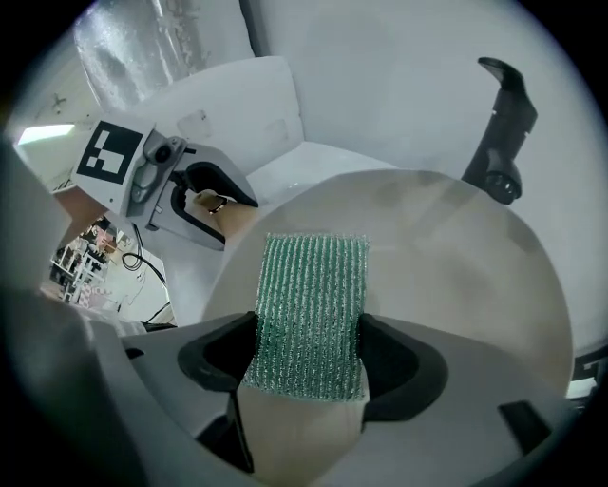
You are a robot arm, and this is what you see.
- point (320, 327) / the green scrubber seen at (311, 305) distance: 0.014 m.
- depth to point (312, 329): 0.078 m.
